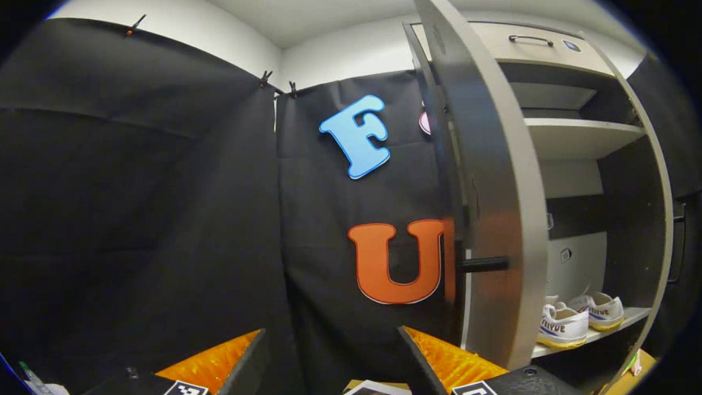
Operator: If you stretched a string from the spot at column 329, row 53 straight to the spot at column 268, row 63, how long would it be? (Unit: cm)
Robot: 47.9
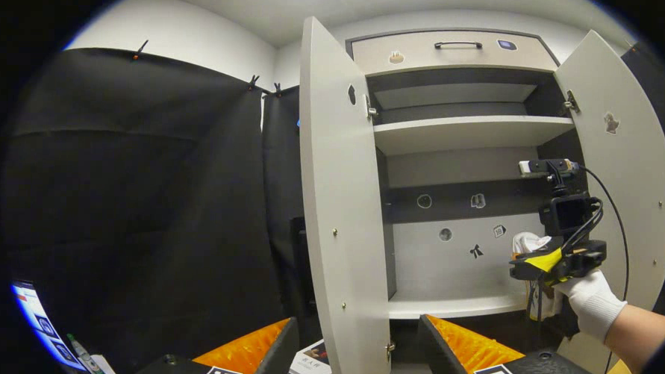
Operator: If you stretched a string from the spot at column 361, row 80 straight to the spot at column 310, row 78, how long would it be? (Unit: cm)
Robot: 25.4
